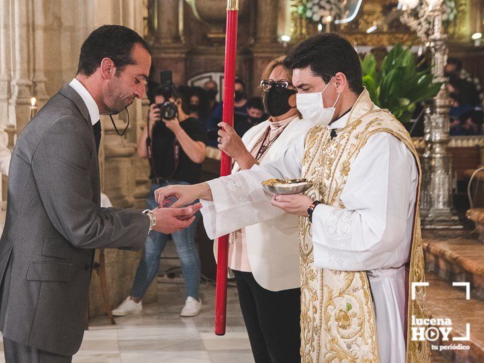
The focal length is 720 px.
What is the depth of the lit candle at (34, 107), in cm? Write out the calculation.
Endpoints: (32, 96), (33, 117)
Physical size ≈ 14.9 cm
Apparent size = √((33 - 32)² + (117 - 96)²) = 21 px
Distance from the camera = focal length × physical size / apparent size = 720 × 14.9 / 21 = 510.9 cm
